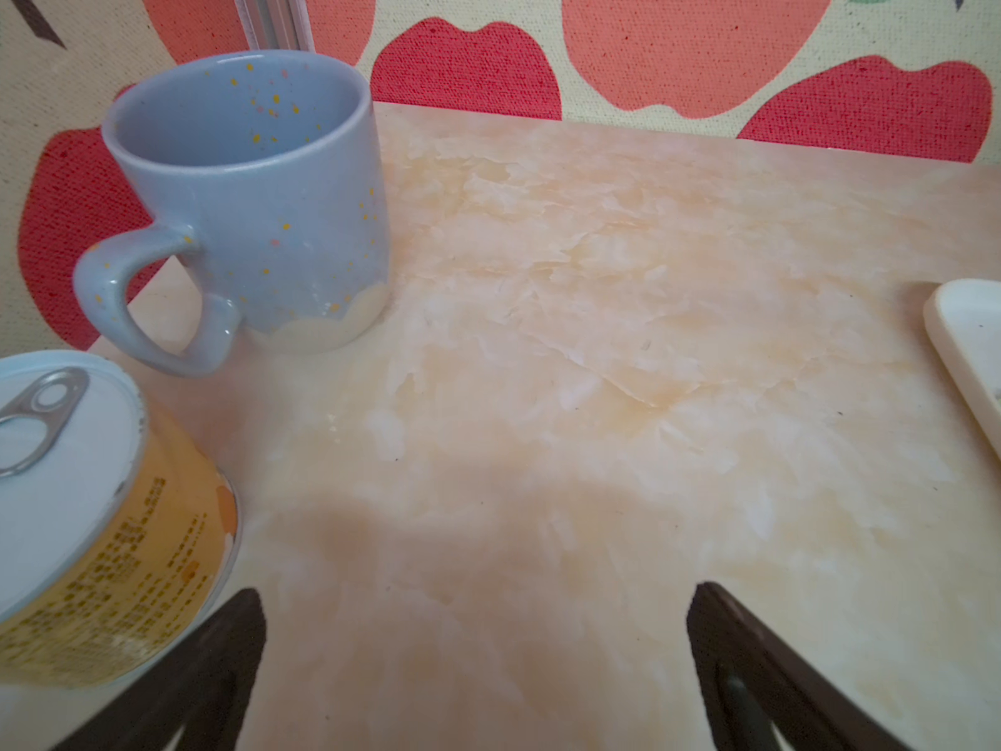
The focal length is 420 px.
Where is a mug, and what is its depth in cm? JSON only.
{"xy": [242, 142], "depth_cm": 19.1}
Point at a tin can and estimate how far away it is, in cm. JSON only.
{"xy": [59, 536], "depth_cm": 9.7}
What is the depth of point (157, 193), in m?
0.132
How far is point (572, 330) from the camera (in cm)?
21.6
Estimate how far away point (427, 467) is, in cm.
17.2
